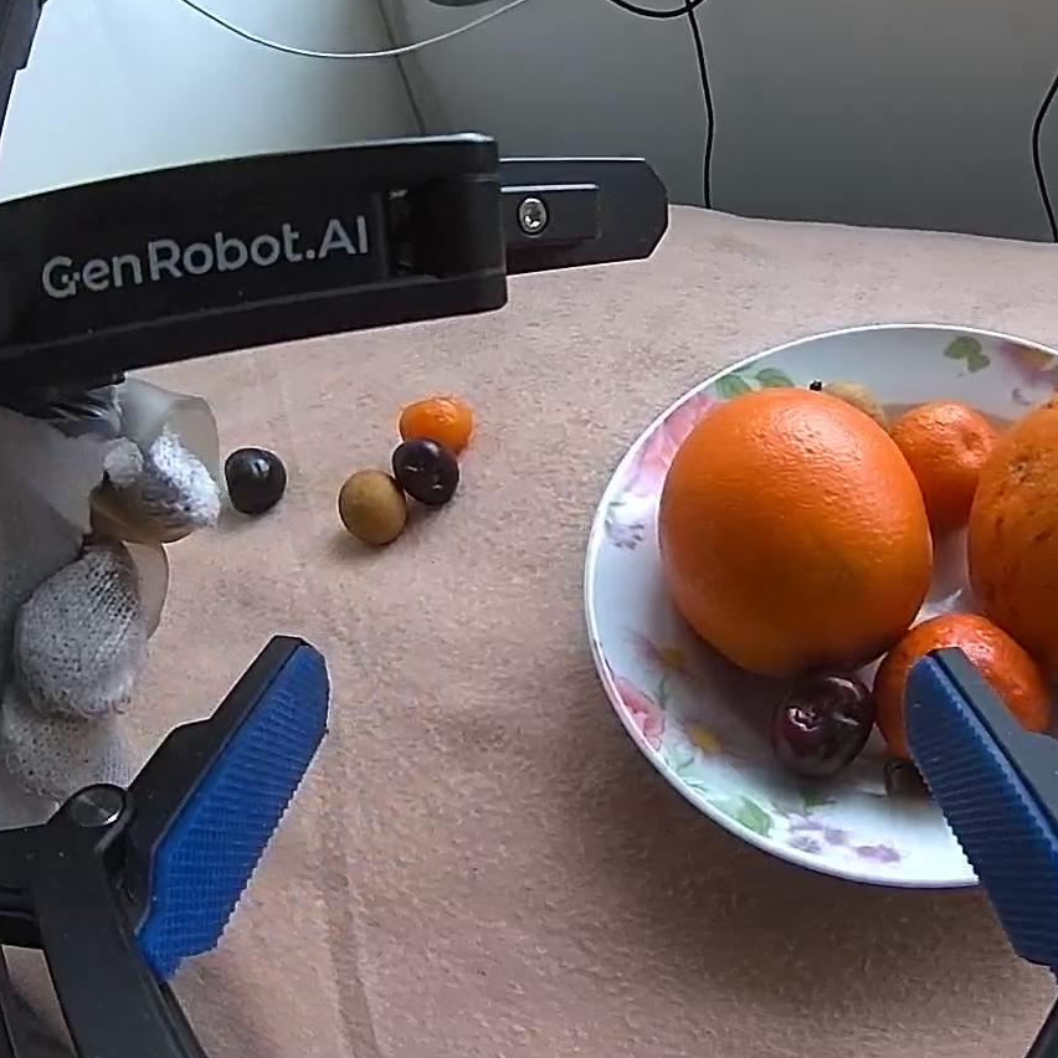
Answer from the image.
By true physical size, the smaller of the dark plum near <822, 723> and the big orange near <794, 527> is the dark plum.
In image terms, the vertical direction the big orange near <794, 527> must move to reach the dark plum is down.
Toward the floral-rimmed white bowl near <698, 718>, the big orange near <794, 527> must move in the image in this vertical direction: down.
